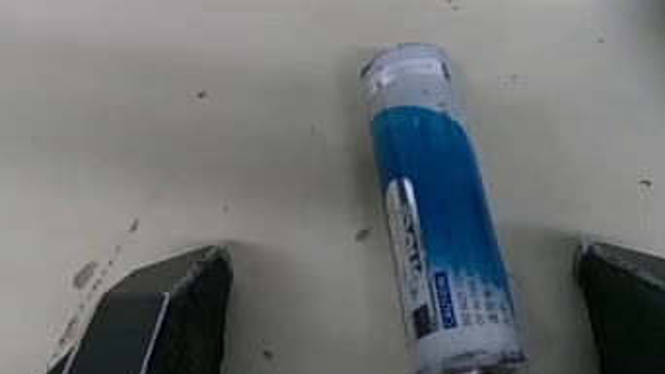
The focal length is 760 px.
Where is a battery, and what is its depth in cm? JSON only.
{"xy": [463, 336], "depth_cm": 8.8}
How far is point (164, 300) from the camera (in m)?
0.082
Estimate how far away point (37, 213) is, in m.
0.109
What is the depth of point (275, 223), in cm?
10.7
